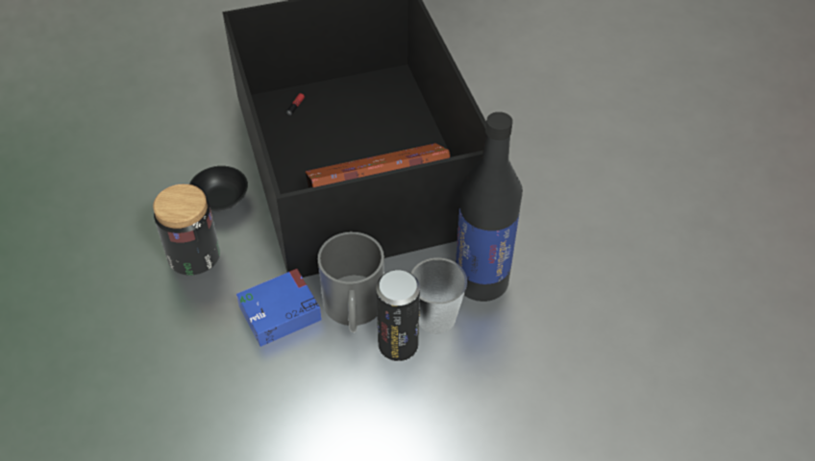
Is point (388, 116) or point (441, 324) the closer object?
point (441, 324)

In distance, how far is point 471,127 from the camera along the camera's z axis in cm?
128.0

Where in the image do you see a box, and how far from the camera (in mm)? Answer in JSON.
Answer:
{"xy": [279, 307], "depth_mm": 1198}

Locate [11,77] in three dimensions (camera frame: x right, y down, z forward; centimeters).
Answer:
(-67.0, -25.9, 153.8)

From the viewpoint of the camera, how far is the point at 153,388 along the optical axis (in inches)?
45.44

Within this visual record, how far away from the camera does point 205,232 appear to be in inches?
47.98

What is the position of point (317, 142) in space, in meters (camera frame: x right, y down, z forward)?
(-0.142, -0.139, 1.437)

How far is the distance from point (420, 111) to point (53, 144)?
0.58m

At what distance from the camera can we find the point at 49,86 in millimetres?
1523

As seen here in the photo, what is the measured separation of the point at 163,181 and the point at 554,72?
0.67m

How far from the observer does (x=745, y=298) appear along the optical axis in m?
1.25

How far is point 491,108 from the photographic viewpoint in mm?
1496

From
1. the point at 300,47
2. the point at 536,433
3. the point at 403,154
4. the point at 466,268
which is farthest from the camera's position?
the point at 300,47

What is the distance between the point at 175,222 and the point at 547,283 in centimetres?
51.0

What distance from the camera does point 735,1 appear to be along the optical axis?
1688 mm

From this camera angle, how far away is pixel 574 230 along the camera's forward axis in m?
1.33

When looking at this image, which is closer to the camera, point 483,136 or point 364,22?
point 483,136

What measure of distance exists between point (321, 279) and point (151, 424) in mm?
276

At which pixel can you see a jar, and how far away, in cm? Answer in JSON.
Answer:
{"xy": [186, 230], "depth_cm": 119.5}
